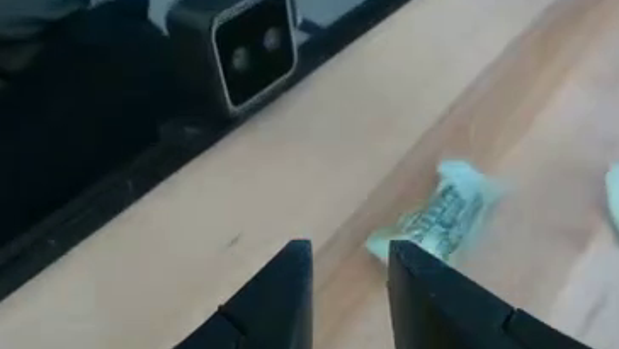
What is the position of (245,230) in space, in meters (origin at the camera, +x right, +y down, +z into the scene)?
(-0.023, 0.020, 0.198)

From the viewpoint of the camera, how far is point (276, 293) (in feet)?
0.26

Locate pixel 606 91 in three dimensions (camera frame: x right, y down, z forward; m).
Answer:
(0.133, -0.037, 0.247)

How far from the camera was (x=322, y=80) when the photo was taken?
258 mm

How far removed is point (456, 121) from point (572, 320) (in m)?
0.10

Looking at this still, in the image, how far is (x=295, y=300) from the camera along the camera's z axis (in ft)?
0.26

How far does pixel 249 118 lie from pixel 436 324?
0.17 meters

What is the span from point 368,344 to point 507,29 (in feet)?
0.62

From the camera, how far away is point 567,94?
9.68 inches

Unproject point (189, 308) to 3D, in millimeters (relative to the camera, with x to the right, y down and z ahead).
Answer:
(-38, 43, 177)

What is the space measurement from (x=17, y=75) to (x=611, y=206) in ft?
1.67

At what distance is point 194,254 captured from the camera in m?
0.19

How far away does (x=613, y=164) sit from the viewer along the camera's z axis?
0.22m

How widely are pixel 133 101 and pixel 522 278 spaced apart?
0.40m

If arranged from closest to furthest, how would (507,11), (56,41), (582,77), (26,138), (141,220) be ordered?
(141,220)
(582,77)
(507,11)
(26,138)
(56,41)

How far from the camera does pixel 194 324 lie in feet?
0.57

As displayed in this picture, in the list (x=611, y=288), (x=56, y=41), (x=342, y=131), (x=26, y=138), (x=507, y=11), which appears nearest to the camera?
(x=611, y=288)

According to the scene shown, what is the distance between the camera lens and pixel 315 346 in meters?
0.17

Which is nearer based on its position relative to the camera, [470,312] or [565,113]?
[470,312]

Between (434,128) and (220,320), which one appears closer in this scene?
(220,320)

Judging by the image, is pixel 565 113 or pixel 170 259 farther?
pixel 565 113

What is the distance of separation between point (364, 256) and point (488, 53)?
137 millimetres

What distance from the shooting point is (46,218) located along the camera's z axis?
203 millimetres
